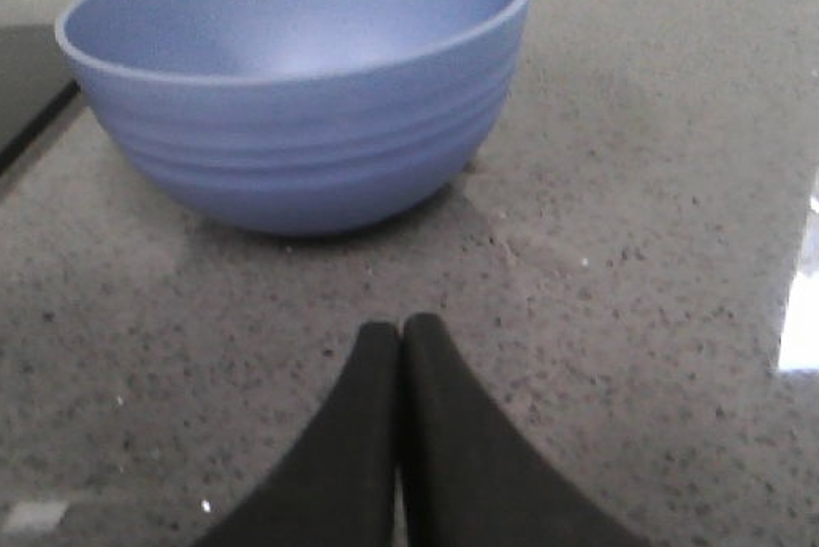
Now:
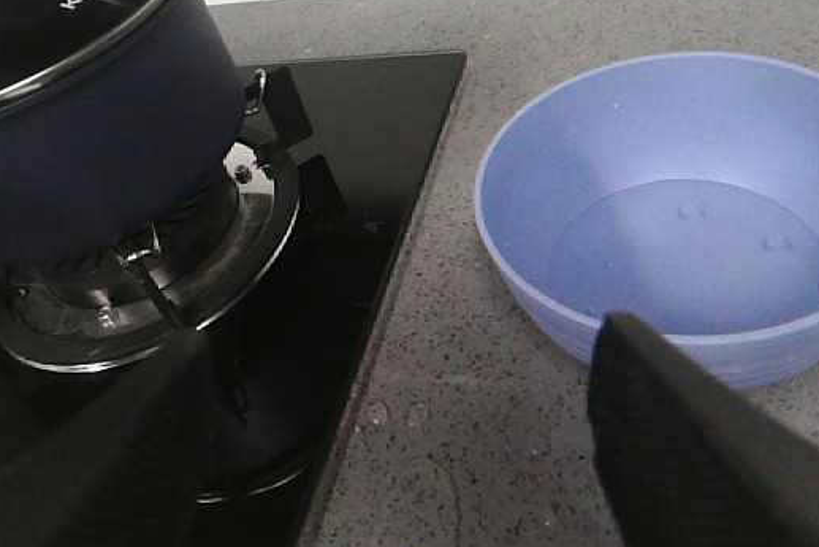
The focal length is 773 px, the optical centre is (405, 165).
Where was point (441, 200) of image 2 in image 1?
[71, 134]
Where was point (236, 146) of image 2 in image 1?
out of view
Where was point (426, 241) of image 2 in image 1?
[40, 166]
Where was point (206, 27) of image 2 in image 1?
out of view
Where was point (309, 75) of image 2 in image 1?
out of view
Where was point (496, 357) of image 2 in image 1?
[96, 253]
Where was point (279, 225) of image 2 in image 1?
out of view
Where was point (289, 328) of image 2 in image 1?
out of view
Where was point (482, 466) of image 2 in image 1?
[43, 354]
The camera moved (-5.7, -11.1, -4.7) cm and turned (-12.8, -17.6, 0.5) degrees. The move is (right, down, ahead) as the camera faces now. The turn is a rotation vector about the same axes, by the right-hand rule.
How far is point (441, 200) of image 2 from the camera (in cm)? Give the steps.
In image 1: (71, 134)
Lens distortion: small
With the camera's turn undone = (71, 134) rotated by (12.8, 17.6, -0.5) degrees = (321, -33)
Disparity in y = -33 - 200 = -233 px
Pixels from centre = -33 - 165 = -198 px
Depth = (focal length * move down - pixels from centre * move ahead) / disparity = (773 * (-11.1) - (-198) * (-4.7)) / (-233) = (-8580.3 - 930.6) / (-233) = -9510.9 / (-233) = 40.8 cm
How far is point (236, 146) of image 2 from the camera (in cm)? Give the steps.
In image 1: out of view, so can't triangulate
Depth: about 45.8 cm
